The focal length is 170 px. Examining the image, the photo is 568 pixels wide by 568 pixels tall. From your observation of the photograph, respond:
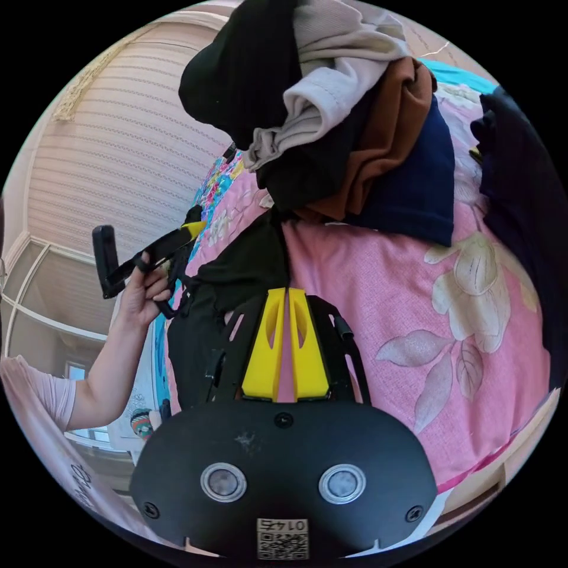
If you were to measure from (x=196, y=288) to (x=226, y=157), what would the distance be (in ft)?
2.38

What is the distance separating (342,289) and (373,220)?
2.65 inches

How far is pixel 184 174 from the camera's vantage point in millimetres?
1065

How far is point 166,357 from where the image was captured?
0.71 metres

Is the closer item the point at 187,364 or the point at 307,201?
the point at 307,201

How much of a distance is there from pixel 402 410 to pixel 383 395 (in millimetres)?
21

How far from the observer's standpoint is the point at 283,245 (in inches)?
8.59

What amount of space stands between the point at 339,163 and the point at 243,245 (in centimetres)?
22.7

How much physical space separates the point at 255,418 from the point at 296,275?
0.529ft

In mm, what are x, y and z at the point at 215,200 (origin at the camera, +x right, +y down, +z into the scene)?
(-300, -385, 627)

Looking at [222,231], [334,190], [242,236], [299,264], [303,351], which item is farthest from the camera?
[222,231]

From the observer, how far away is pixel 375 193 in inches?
4.36

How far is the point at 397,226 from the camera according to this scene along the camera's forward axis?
111 millimetres

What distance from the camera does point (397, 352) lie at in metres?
0.10

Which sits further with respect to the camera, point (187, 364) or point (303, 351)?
point (187, 364)

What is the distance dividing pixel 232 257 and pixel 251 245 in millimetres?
59

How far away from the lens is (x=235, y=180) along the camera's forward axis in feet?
1.59

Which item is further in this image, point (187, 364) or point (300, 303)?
point (187, 364)

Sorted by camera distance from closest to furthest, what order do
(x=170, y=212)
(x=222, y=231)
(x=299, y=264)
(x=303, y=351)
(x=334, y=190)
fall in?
(x=303, y=351) < (x=334, y=190) < (x=299, y=264) < (x=222, y=231) < (x=170, y=212)

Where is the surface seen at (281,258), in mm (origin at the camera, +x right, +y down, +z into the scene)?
(-3, -39, 207)

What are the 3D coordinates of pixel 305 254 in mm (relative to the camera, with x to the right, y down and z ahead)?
(25, -42, 191)

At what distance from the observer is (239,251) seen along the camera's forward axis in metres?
0.29

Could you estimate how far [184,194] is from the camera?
3.939 feet
